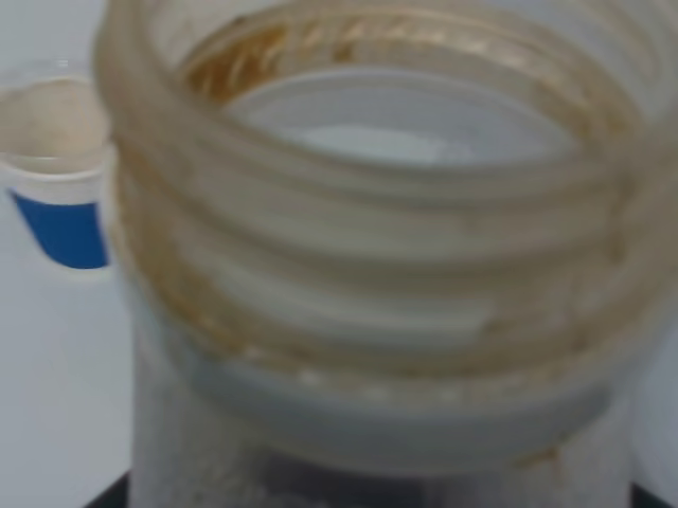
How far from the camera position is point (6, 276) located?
0.337 meters

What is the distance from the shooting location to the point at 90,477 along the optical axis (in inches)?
11.01

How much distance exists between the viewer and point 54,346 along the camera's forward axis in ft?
1.043

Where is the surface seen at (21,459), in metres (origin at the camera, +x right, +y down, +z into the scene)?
(-0.138, 0.088, 0.280)

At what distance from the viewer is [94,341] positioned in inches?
12.73

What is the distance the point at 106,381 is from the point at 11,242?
0.101 m

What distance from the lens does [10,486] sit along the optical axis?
27.2 centimetres

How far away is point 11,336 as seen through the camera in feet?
1.041

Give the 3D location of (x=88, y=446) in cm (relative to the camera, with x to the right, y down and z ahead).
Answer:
(-11.2, 8.5, 28.9)

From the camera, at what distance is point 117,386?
12.20 inches

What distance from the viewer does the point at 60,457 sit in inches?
11.17

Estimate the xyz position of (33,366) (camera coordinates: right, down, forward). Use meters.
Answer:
(-0.146, 0.053, 0.309)

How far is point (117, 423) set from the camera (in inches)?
11.72
